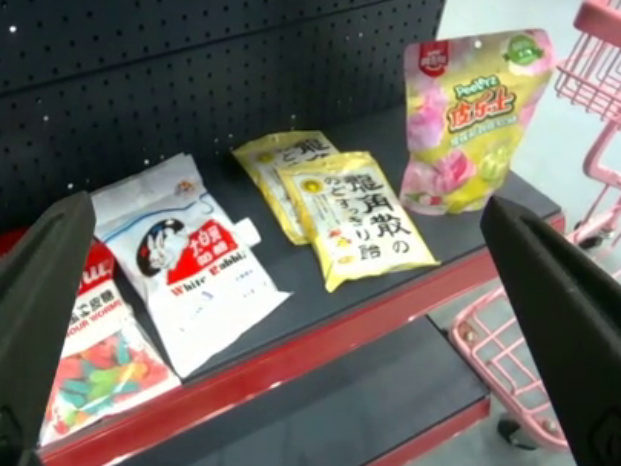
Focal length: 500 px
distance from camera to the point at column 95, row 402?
It's about 42.5 cm away.
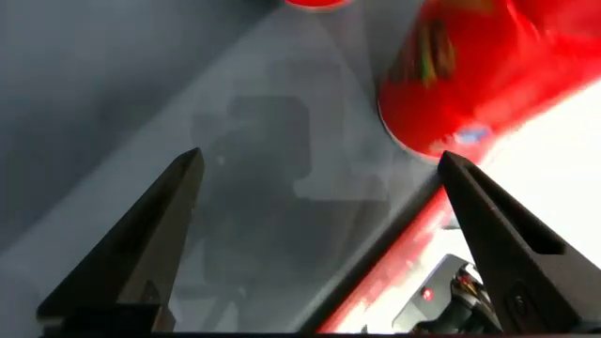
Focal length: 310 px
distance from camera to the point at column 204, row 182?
It's about 16.6 cm away.
